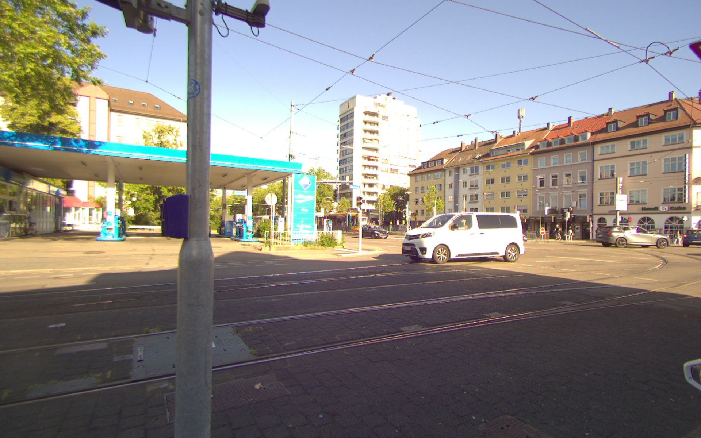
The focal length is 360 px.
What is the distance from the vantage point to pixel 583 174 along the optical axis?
55739 mm

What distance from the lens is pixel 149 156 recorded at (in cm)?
1973

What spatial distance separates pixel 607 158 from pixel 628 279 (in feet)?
178

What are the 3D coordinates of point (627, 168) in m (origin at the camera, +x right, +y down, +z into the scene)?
(38.94, -7.22, 51.10)

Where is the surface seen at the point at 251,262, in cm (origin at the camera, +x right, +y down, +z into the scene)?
(-350, 137, 1238)

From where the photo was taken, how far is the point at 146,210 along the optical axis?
160ft

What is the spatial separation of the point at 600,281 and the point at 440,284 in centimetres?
435

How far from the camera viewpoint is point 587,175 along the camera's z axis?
55309 mm

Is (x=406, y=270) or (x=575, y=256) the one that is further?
(x=575, y=256)

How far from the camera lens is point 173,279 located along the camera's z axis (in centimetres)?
817

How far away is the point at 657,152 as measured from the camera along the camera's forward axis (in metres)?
47.9

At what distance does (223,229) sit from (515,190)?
54200mm

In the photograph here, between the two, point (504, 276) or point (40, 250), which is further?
point (40, 250)

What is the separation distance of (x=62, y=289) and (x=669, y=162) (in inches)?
2576

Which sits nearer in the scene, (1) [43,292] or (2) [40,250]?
(1) [43,292]

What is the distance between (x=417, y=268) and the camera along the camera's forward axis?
10.8 metres

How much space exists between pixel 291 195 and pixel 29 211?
18128mm

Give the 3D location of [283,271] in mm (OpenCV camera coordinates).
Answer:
(-1892, 1290, 9692)

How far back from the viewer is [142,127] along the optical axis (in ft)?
164

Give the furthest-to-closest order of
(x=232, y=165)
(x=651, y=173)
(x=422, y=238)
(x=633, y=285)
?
(x=651, y=173) → (x=232, y=165) → (x=422, y=238) → (x=633, y=285)

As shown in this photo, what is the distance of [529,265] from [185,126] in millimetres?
12469

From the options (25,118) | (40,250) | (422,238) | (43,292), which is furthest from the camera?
(25,118)

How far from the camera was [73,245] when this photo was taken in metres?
16.0
